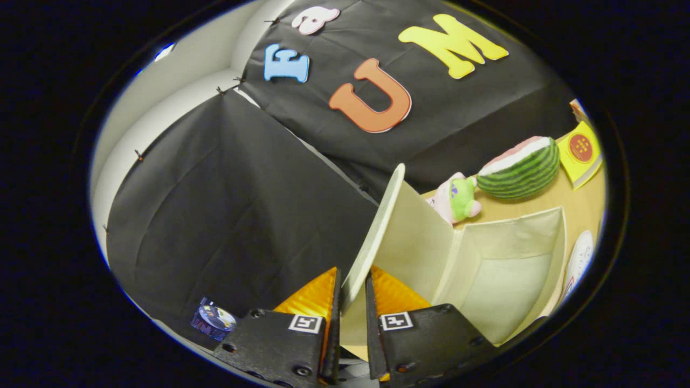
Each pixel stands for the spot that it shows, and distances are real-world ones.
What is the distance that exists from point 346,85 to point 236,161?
596 millimetres

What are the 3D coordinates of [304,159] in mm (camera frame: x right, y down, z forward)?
(-221, -203, 803)

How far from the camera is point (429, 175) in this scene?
690 millimetres

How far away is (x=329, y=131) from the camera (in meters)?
0.743

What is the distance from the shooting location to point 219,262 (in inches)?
20.17

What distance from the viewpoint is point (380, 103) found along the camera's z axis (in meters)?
0.555

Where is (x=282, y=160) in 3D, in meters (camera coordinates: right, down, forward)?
(-0.314, -0.186, 0.748)

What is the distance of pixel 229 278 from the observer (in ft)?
1.688

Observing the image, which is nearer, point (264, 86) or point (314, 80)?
point (314, 80)

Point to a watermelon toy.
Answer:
(520,168)

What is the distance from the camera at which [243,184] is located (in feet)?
2.116

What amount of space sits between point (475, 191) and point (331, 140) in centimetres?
66.2

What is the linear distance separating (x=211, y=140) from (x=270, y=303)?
0.916m

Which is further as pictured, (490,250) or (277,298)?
(277,298)

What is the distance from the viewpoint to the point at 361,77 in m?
0.498

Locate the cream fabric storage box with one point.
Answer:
[506, 269]

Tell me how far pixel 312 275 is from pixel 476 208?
71.0cm

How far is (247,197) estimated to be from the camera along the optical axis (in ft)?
2.116
